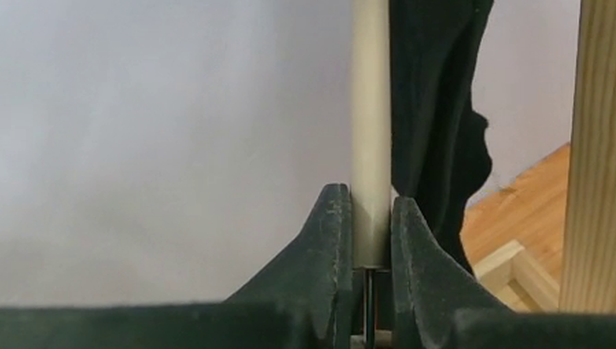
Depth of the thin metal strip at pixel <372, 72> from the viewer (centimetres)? 14.3
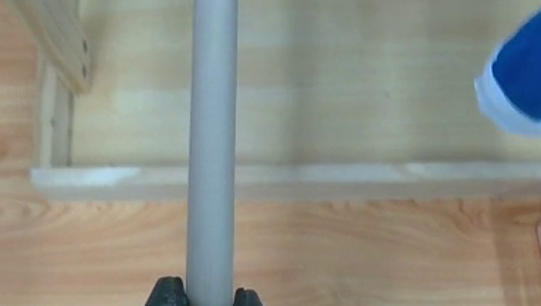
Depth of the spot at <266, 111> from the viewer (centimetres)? 54.2
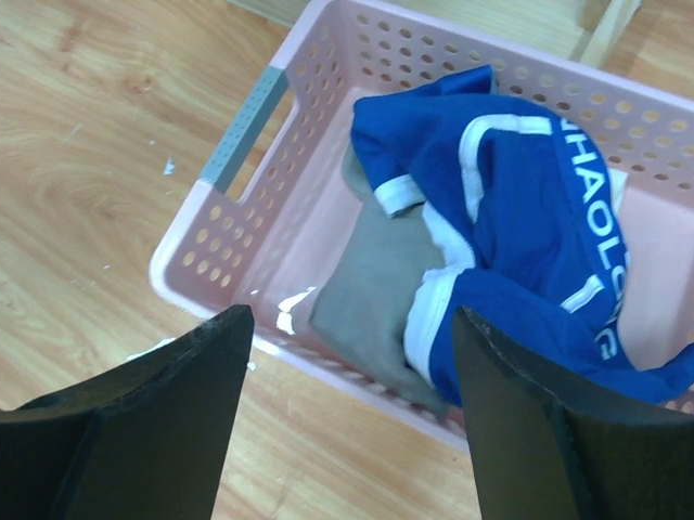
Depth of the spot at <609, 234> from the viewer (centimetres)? 25.5
